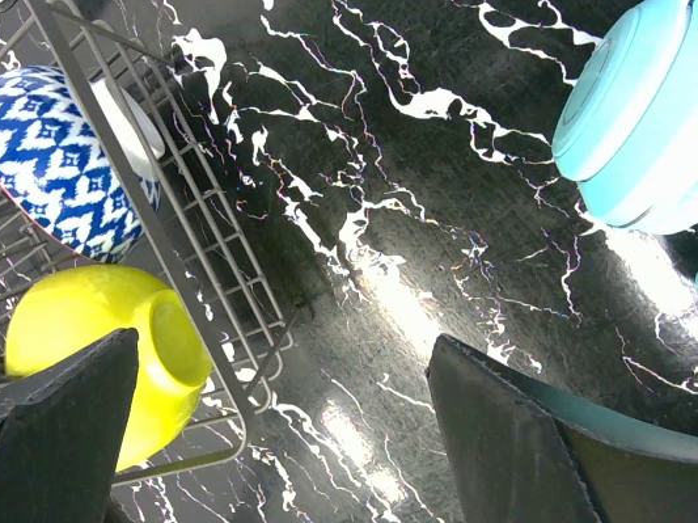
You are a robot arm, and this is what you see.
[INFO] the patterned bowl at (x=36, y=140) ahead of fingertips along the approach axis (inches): 4.3
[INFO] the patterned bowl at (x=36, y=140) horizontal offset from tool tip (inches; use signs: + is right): -4.2
